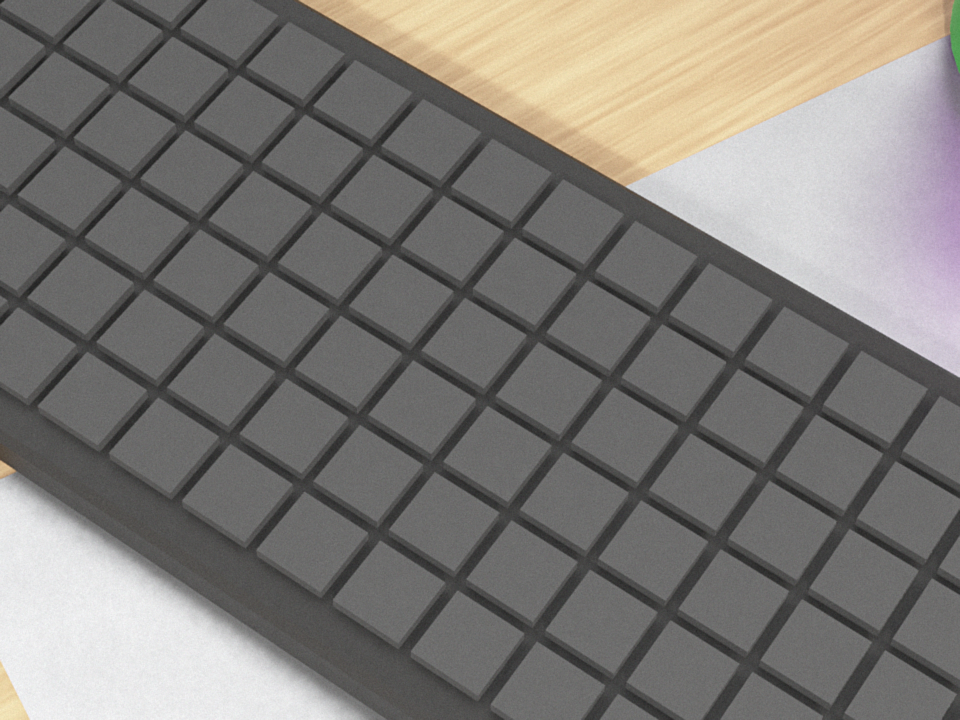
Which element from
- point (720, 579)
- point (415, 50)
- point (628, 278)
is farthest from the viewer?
point (415, 50)

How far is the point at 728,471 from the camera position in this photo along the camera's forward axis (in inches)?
18.18

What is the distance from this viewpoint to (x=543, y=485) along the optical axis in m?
0.46

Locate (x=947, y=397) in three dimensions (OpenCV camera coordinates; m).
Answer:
(0.099, 0.008, 0.475)

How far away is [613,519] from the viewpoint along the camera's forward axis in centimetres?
45.9

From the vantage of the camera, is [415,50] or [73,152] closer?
[73,152]

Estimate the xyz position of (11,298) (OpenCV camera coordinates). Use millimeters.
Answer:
(-100, -13, 483)

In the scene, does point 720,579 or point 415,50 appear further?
point 415,50

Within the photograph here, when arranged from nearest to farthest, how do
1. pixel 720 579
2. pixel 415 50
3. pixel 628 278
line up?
1. pixel 720 579
2. pixel 628 278
3. pixel 415 50

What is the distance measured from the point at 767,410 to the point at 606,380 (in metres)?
0.03

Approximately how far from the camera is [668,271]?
48.6cm

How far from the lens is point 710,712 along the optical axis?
0.44 meters

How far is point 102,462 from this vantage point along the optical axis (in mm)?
463

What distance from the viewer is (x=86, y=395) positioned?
468mm

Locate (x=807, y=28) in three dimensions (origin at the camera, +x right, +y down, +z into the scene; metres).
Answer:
(0.079, -0.080, 0.543)

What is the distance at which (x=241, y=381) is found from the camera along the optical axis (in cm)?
47.0

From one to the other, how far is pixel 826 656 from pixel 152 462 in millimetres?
141

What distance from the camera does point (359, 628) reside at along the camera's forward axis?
1.462 ft

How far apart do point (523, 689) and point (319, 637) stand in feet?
0.14

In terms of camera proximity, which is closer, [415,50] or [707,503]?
[707,503]

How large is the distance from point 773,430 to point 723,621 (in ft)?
0.15

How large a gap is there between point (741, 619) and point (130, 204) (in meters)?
0.16

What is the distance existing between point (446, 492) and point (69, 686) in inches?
3.36
